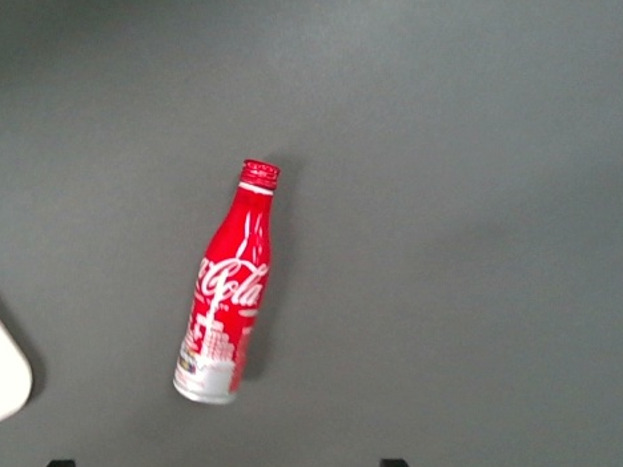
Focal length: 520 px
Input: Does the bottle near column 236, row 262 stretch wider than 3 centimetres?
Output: yep
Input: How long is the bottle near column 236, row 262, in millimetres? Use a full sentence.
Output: The longest visible dimension of the bottle near column 236, row 262 is 183 millimetres.
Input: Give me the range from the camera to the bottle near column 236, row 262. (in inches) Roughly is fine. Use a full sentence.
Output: In this image, the depth of the bottle near column 236, row 262 is roughly 14 inches.
